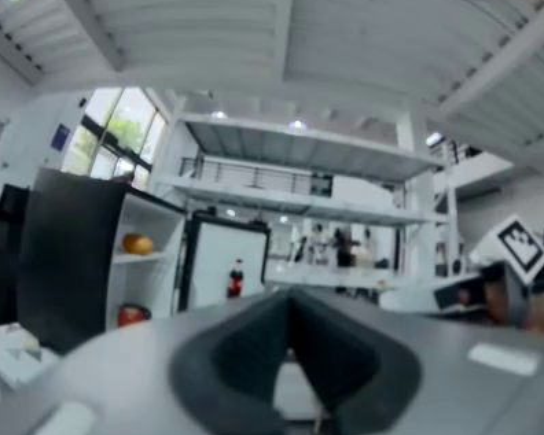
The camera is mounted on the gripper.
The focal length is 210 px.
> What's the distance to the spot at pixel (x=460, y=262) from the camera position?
19.7 cm or so.
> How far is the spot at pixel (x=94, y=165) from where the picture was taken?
It's roughly 388.9 cm from the lens.
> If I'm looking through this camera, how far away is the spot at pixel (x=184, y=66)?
Roughly 174.6 cm.
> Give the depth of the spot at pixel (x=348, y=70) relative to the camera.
Approximately 165.6 cm.
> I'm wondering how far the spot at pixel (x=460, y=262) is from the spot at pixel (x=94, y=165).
Straight line: 581.1 cm.
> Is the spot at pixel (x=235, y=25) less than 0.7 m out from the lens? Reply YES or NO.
NO
